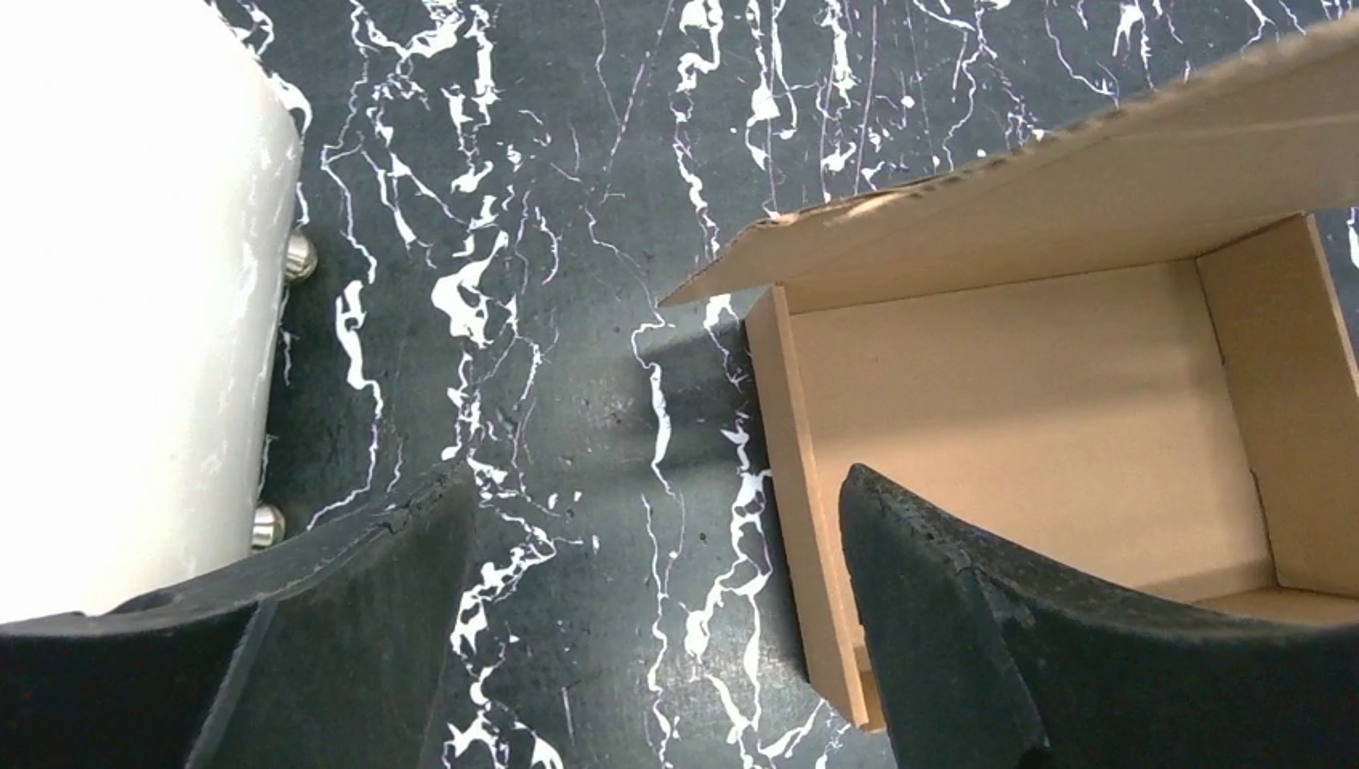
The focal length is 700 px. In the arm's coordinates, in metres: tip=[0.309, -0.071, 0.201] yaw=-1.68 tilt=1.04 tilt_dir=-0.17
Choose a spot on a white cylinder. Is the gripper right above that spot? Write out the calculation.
White cylinder: at (148, 135)
Where the gripper would land: (620, 491)
Error right in the image ≈ -0.125 m
Error up in the image ≈ 0.083 m
Image right, in the arm's axes = (cos(yaw), sin(yaw)) = (cos(-1.68), sin(-1.68)) = (-0.109, -0.994)
Image up, in the arm's axes = (-sin(yaw), cos(yaw)) = (0.994, -0.109)
Move = error right · image right + error up · image up = -0.125 · (-0.109, -0.994) + 0.083 · (0.994, -0.109) = (0.096, 0.115) m
Target = tip + move = (0.309, -0.071) + (0.096, 0.115) = (0.405, 0.044) m
Distance to move = √(0.096² + 0.115²) = 0.150 m
Lined up (within 0.02 m)? 0.150 ≥ 0.02, so no
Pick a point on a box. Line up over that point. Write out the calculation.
Box: at (1045, 327)
Where the gripper would land: (620, 491)
Error right in the image ≈ 0.222 m
Error up in the image ≈ 0.087 m
Image right, in the arm's axes = (cos(yaw), sin(yaw)) = (cos(-1.68), sin(-1.68)) = (-0.109, -0.994)
Image up, in the arm's axes = (-sin(yaw), cos(yaw)) = (0.994, -0.109)
Move = error right · image right + error up · image up = 0.222 · (-0.109, -0.994) + 0.087 · (0.994, -0.109) = (0.062, -0.230) m
Target = tip + move = (0.309, -0.071) + (0.062, -0.230) = (0.371, -0.301) m
Distance to move = √(0.062² + (-0.230)²) = 0.238 m
Lined up already (within 0.02 m)? 0.238 ≥ 0.02, so no
